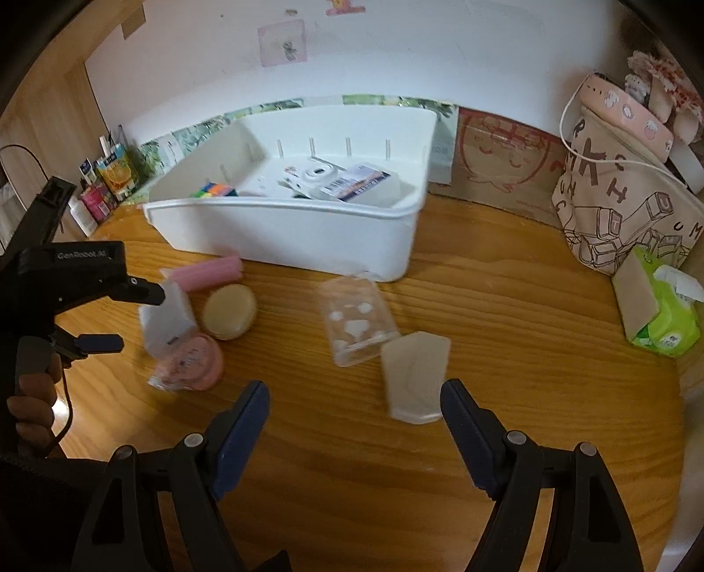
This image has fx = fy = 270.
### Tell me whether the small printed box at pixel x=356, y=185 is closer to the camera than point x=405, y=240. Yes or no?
no

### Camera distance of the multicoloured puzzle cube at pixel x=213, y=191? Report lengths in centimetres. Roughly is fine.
approximately 25 centimeters

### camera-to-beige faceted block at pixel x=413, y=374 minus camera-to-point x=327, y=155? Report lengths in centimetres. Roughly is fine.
approximately -20 centimeters

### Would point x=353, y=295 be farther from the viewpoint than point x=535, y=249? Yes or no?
no

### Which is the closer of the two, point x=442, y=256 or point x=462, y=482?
point x=462, y=482

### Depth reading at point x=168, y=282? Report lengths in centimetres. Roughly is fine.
approximately 23 centimeters

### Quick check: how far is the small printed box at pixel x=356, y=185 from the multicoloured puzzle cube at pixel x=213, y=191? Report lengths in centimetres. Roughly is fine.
approximately 16 centimeters

